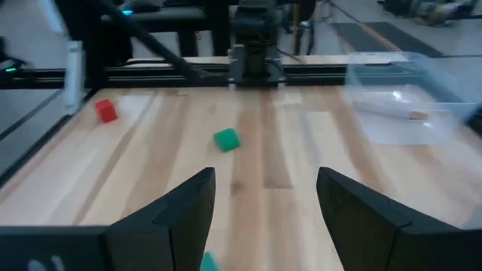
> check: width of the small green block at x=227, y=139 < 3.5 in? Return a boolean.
True
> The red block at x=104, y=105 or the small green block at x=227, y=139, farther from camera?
The red block
